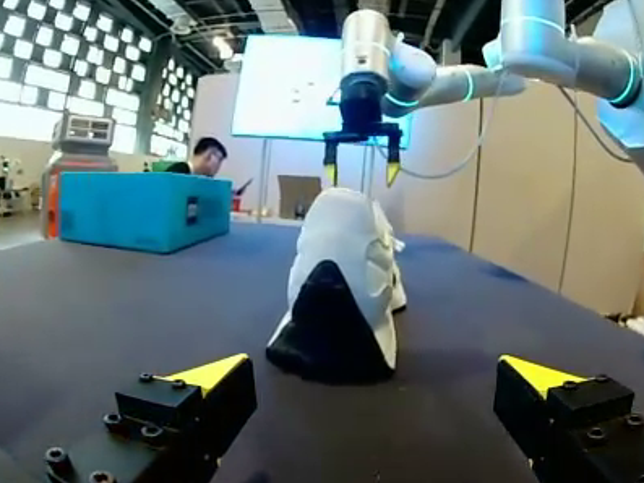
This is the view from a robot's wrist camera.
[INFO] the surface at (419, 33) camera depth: 571.0 cm
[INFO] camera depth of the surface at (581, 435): 4.9 cm
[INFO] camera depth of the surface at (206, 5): 536.2 cm
